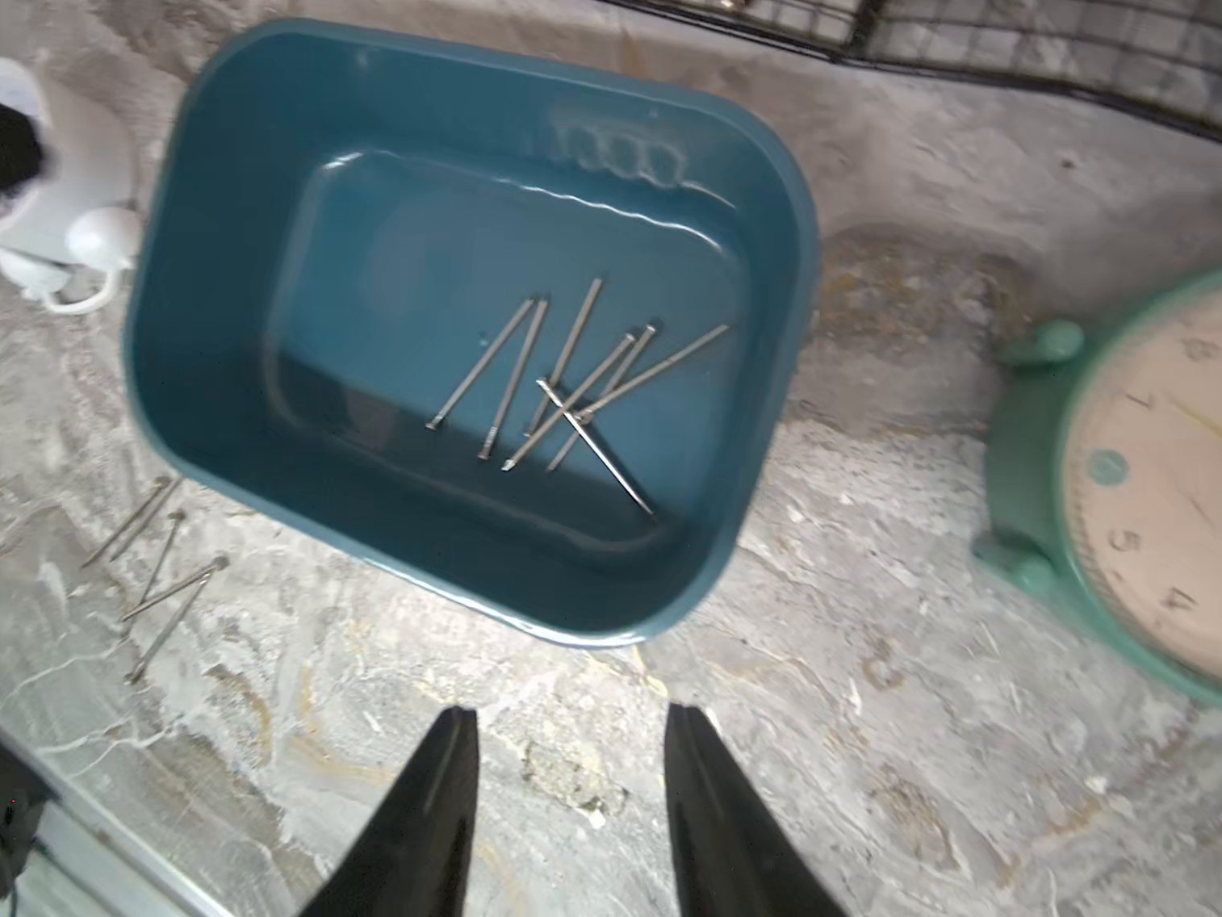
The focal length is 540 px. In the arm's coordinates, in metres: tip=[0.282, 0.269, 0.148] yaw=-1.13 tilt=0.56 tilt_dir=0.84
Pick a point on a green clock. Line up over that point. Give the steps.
Green clock: pixel (1215, 483)
Going straight down, the gripper lands at: (644, 621)
Offset right in the image ≈ 0.167 m
Offset up in the image ≈ 0.040 m
Image right, in the arm's axes = (cos(yaw), sin(yaw)) = (cos(-1.13), sin(-1.13)) = (0.427, -0.904)
Image up, in the arm's axes = (-sin(yaw), cos(yaw)) = (0.904, 0.427)
Move = offset right × image right + offset up × image up = 0.167 × (0.427, -0.904) + 0.040 × (0.904, 0.427) = (0.107, -0.134) m
Target = tip + move = (0.282, 0.269) + (0.107, -0.134) = (0.389, 0.135) m
Length of the move = √(0.107² + (-0.134)²) = 0.171 m
Lined up to begin with (within 0.02 m)? 0.171 ≥ 0.02, so no
